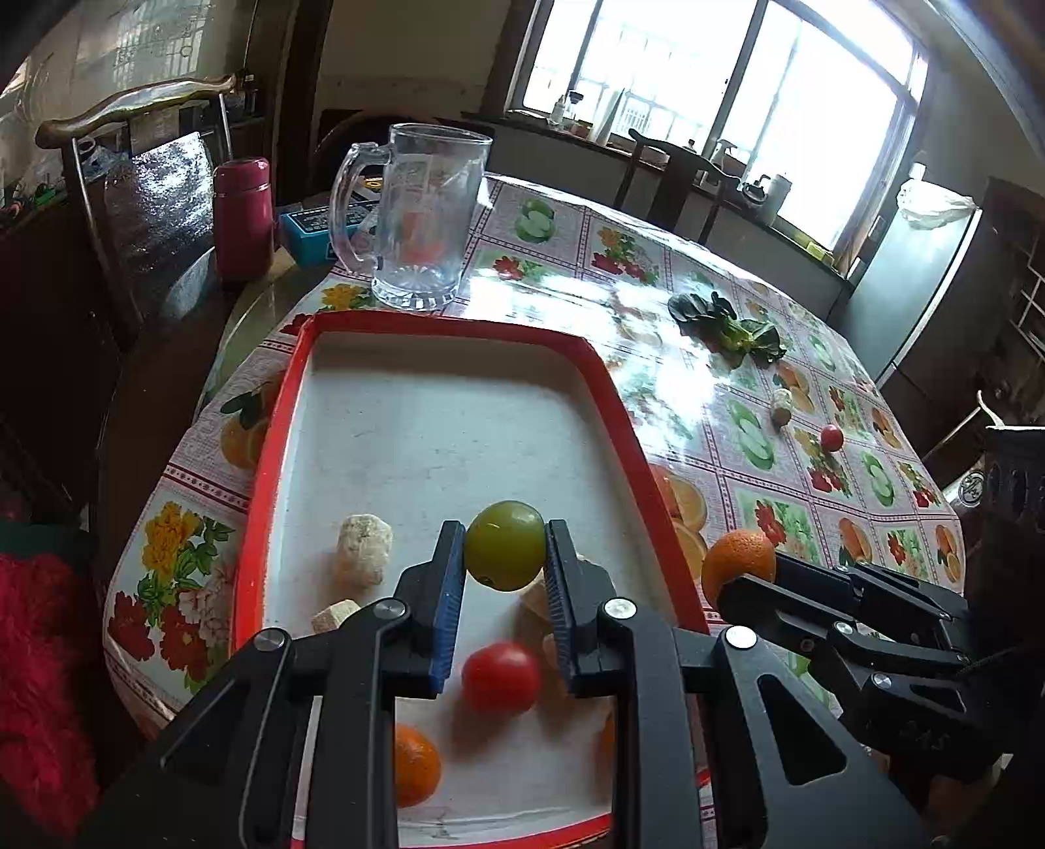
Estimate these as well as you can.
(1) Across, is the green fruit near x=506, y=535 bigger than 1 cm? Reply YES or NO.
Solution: YES.
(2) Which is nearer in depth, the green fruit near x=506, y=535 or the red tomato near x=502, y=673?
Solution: The green fruit.
